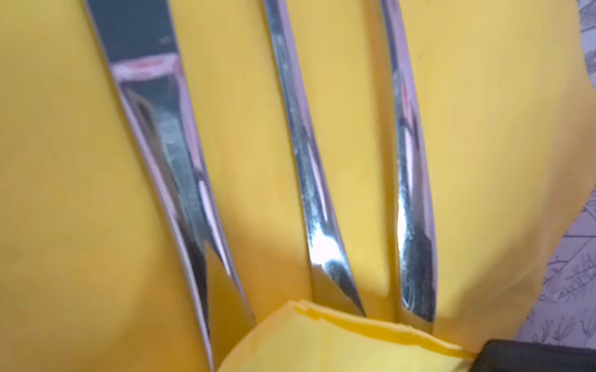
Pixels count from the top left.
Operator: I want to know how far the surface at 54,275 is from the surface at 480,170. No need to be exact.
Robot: About 107 millimetres.
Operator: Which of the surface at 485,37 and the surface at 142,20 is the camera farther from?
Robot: The surface at 485,37.
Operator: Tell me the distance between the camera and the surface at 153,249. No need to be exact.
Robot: About 77 millimetres.
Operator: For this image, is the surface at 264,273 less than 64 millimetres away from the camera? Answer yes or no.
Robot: No.
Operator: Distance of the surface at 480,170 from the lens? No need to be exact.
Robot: About 118 millimetres.
